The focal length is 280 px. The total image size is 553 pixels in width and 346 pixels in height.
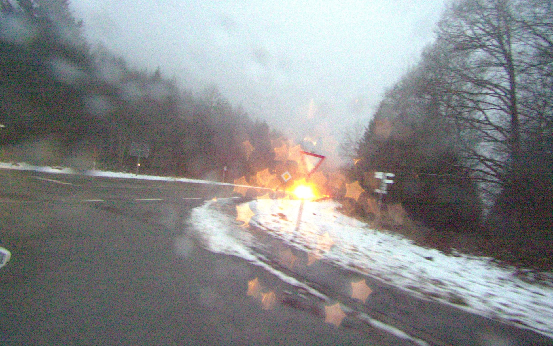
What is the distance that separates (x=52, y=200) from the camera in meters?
8.61

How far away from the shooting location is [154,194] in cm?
1407

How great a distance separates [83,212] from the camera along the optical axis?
7.48 metres

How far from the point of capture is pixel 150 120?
3334cm

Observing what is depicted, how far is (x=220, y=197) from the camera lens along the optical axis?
56.5 feet

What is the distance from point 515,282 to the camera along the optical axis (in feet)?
25.7

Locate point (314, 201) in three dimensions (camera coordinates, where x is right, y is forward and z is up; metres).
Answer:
(3.92, 30.38, -2.11)

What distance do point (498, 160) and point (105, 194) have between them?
882 inches

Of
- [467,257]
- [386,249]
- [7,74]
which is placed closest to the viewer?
[386,249]

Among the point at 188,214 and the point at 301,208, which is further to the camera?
the point at 301,208

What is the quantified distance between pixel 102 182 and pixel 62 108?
917 inches

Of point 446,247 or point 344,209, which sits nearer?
point 446,247

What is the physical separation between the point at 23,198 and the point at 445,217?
29.7 metres

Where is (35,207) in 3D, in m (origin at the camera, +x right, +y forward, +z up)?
(-6.15, 7.22, -0.64)

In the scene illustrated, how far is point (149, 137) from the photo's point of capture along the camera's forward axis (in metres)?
47.9

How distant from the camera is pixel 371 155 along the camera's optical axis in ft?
83.8

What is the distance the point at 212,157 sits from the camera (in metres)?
57.0

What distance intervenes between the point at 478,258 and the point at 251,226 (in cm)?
769

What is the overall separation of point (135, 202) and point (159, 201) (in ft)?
4.32

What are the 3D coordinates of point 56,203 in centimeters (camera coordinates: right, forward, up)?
(-640, 823, -63)

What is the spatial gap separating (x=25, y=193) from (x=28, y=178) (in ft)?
16.6

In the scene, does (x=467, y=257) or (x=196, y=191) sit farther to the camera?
(x=196, y=191)

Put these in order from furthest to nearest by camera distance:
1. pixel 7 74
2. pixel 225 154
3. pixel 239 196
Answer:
pixel 225 154 → pixel 7 74 → pixel 239 196
